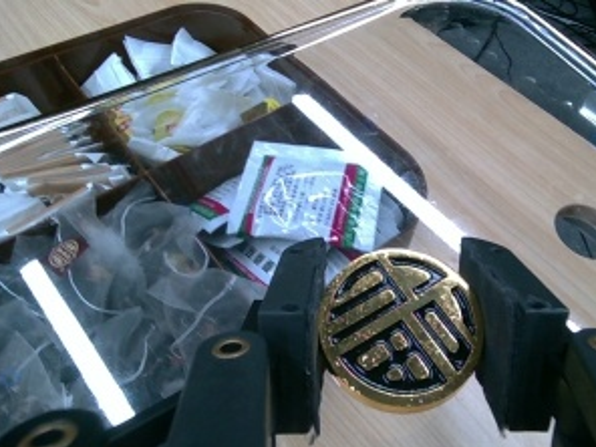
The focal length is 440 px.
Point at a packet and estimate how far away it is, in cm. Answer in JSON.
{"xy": [307, 196], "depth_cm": 25.0}
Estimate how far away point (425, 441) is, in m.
0.24
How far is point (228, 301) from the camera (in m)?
0.21
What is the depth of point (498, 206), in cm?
33.3
